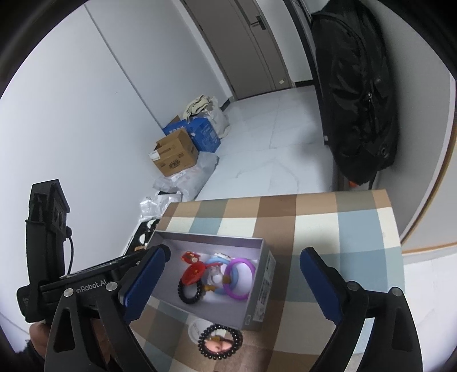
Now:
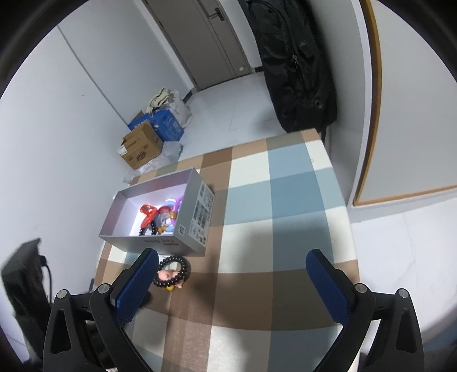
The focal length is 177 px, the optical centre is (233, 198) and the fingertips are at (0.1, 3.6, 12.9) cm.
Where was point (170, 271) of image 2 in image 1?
[219, 341]
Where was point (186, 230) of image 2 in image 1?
[251, 317]
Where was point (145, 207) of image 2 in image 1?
[188, 255]
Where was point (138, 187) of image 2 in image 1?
[184, 236]
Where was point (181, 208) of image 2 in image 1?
[250, 294]
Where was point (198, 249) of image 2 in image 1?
[257, 328]
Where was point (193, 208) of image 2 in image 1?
[259, 290]
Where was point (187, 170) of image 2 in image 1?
[254, 240]
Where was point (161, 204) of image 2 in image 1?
[208, 256]
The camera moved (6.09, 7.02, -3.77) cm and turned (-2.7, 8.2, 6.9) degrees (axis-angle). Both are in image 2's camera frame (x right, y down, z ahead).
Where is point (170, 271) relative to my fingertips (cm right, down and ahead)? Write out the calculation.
Same point in image 1: (219, 341)
Lens distortion: too large to triangulate
Depth by eye ≈ 19.8 cm
Right of the camera ≈ -7.9 cm
Down from the camera ≈ 9.1 cm
From the fingertips = (right, down, depth) - fingertips = (-7.9, 9.1, 19.8) - (0.1, 3.6, 12.9) = (-8.0, 5.5, 6.9) cm
Between the fingers? no
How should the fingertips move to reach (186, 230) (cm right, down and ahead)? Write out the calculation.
Same point in image 1: (251, 317)
Lens distortion: too large to triangulate
Depth by eye ≈ 18.7 cm
Right of the camera ≈ -5.1 cm
Down from the camera ≈ 3.5 cm
From the fingertips = (right, down, depth) - fingertips = (-5.1, 3.5, 18.7) - (0.1, 3.6, 12.9) = (-5.2, -0.1, 5.8) cm
Between the fingers? no
